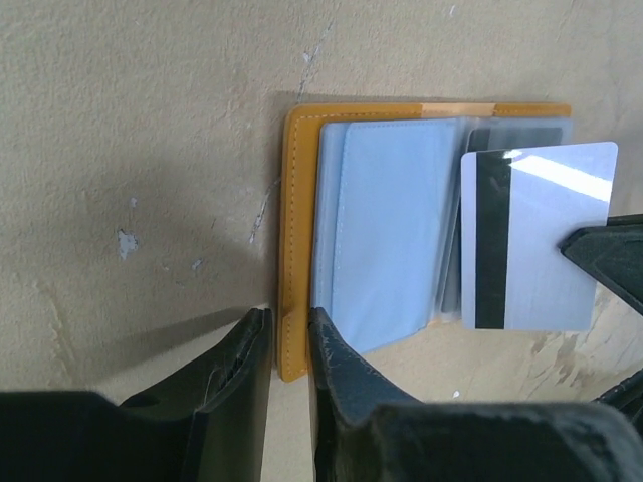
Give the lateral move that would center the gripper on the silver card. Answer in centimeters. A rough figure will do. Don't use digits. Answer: Right ten centimetres.
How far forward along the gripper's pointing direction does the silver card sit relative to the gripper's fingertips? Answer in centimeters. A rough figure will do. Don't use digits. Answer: Four centimetres.
